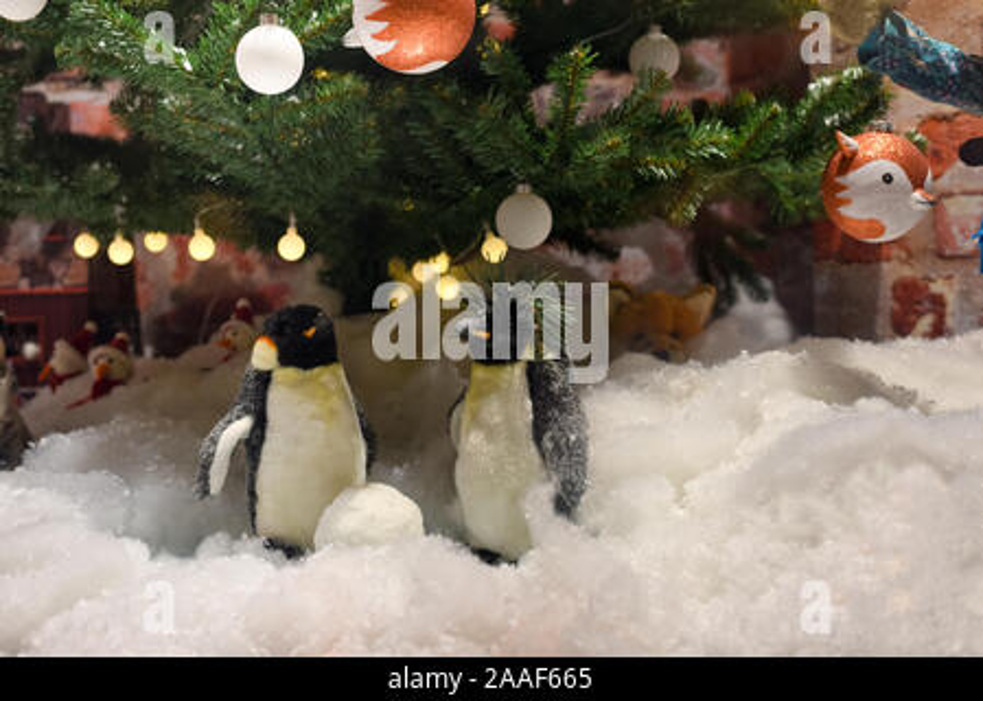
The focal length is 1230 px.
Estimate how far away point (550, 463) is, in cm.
99.8
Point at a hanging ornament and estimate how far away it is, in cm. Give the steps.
Position in the image: (876, 187)
Opposite edges: (857, 136), (896, 237)
Span in pixels = √((896 - 857)² + (237 - 136)²) = 108 px
True span ≈ 8.4 cm
Distance = focal length · true span / span in pixels = 1230 · 8.4 / 108 = 95.7 cm
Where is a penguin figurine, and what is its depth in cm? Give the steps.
Position in the image: (515, 445)
Opposite edges: (502, 557), (513, 307)
Span in pixels = √((513 - 502)² + (557 - 307)²) = 250 px
True span ≈ 20.6 cm
Distance = focal length · true span / span in pixels = 1230 · 20.6 / 250 = 101.4 cm
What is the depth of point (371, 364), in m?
1.35
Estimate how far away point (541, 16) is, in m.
1.22
